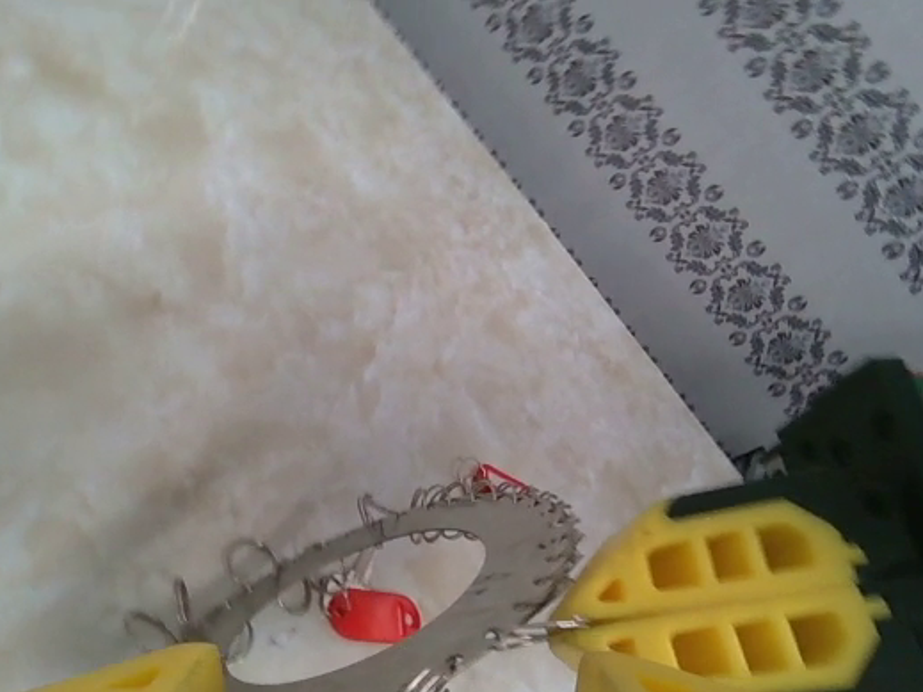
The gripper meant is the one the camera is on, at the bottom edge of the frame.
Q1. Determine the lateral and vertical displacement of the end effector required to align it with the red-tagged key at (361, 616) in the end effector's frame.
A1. The gripper should go 1.6 centimetres left and 12.6 centimetres down.

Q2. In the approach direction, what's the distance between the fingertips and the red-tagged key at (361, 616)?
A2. About 15.8 centimetres.

